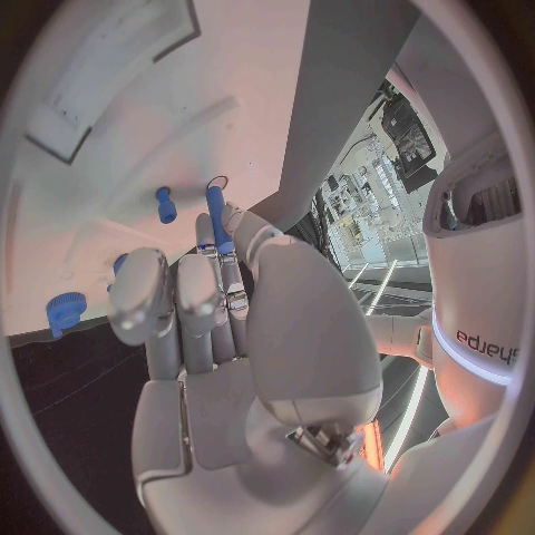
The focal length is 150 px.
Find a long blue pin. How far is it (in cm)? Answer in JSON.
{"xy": [216, 215], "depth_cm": 12.6}
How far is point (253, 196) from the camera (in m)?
0.208
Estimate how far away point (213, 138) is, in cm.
8.9
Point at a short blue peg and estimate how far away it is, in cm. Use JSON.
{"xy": [165, 203], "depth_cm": 9.1}
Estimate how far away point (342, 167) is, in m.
2.129
